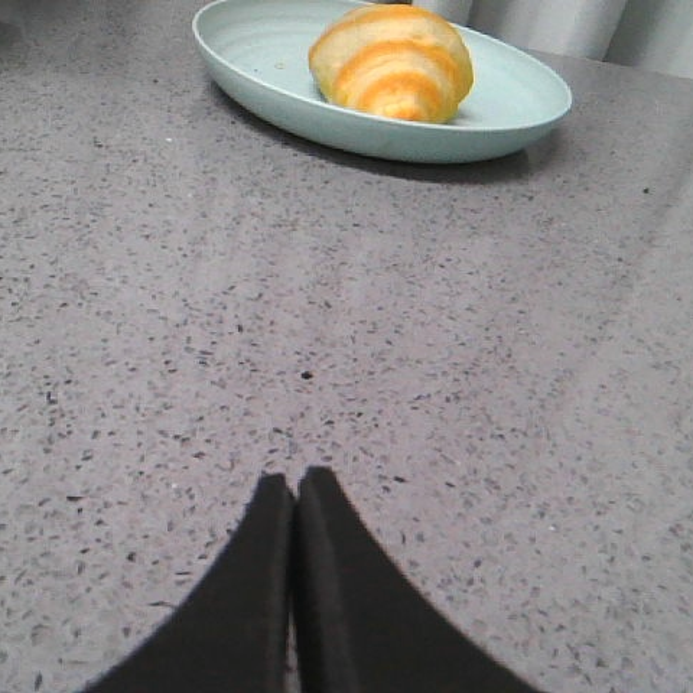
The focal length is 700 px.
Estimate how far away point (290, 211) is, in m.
0.28
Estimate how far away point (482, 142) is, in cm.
31.7
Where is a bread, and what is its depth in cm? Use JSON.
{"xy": [391, 61], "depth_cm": 33.0}
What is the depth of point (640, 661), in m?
0.15
